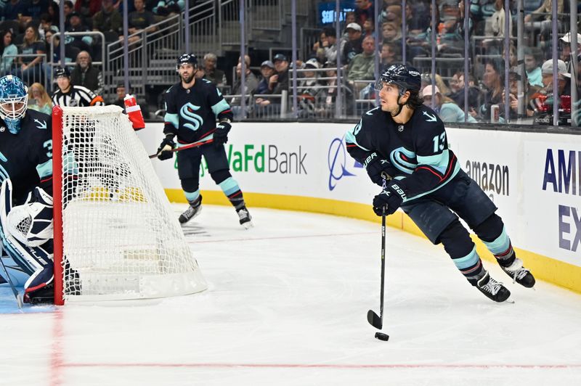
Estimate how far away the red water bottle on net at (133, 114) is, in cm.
897.9
